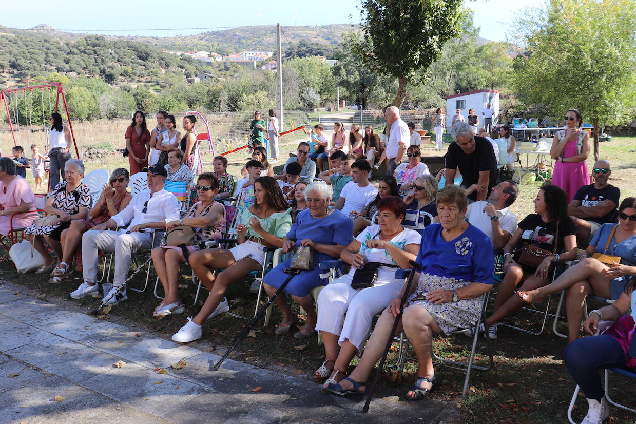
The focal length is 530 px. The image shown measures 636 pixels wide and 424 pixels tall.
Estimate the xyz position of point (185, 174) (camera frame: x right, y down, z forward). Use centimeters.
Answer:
(-171, -48, 680)

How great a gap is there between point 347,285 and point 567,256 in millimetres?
1739

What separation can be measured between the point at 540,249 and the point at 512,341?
758 millimetres

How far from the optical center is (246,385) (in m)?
3.58

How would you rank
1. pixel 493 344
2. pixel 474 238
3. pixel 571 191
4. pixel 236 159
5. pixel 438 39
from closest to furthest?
pixel 474 238 < pixel 493 344 < pixel 571 191 < pixel 438 39 < pixel 236 159

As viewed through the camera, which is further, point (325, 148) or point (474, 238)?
point (325, 148)

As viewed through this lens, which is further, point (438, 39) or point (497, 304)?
point (438, 39)

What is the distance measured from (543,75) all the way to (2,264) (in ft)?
38.7

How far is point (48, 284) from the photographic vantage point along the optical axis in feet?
19.2

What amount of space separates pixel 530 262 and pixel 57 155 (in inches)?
337

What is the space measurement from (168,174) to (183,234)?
218cm

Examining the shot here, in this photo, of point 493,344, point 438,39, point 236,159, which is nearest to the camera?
point 493,344

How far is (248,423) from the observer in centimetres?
310

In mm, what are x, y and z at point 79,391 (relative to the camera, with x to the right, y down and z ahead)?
(-1607, 1211, 3577)

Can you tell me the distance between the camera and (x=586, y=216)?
16.1 ft

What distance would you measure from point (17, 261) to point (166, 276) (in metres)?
2.43

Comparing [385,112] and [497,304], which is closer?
[497,304]

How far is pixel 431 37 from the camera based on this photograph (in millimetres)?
11469

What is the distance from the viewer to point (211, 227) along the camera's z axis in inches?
206

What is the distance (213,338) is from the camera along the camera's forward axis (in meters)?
4.43

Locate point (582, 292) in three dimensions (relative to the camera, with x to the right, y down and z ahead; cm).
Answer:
(188, 57, 370)

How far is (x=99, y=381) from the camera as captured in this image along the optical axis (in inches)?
146

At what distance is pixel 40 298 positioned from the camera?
18.2 feet
